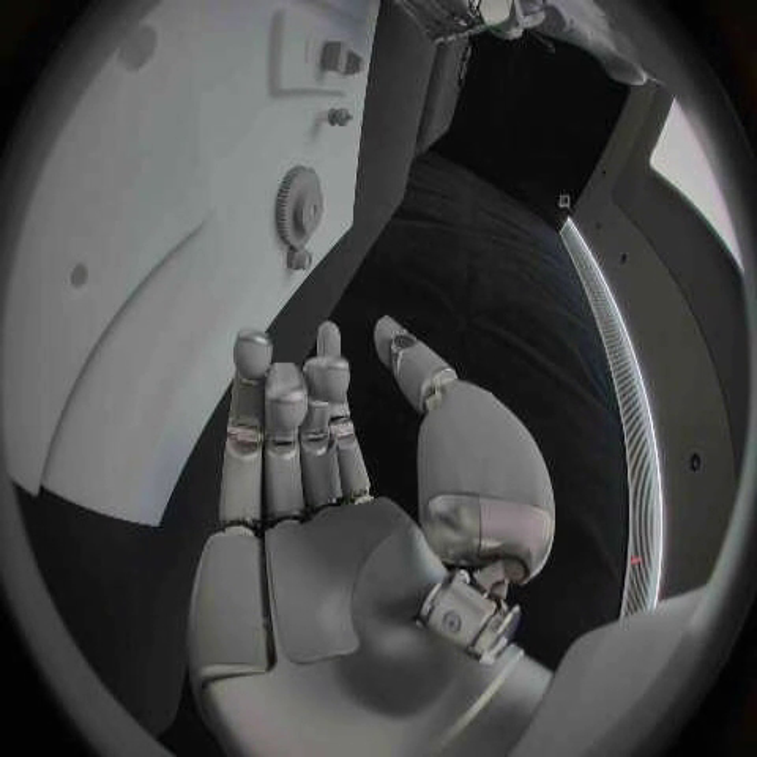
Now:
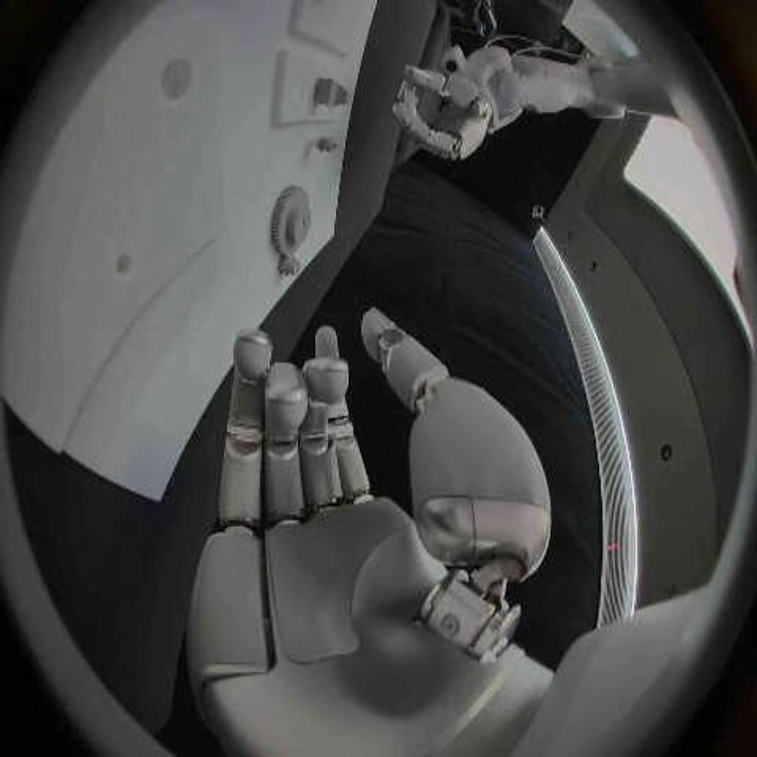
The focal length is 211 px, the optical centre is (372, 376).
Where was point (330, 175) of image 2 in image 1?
[345, 157]
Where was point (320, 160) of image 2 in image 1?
[332, 136]
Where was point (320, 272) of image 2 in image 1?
[339, 265]
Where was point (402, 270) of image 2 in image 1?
[426, 263]
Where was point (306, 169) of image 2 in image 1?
[316, 147]
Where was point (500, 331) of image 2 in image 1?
[528, 328]
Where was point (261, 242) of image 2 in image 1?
[264, 231]
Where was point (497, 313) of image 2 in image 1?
[525, 308]
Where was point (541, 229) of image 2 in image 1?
[568, 220]
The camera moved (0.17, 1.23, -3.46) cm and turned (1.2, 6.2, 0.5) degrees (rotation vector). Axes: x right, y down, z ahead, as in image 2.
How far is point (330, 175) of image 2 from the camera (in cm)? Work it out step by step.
In image 1: (345, 157)
Lens distortion: too large to triangulate
Estimated depth ≈ 23.8 cm
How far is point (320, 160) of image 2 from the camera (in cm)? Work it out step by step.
In image 1: (332, 136)
Lens distortion: too large to triangulate
Estimated depth ≈ 19.7 cm
